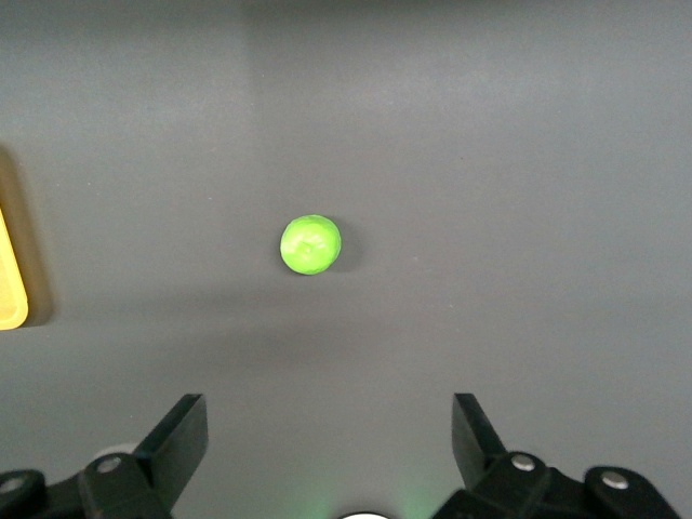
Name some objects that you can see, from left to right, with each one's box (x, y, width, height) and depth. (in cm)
yellow plastic object: [0, 211, 28, 120]; 59.5 cm
green ball: [280, 215, 61, 60]; 50.6 cm

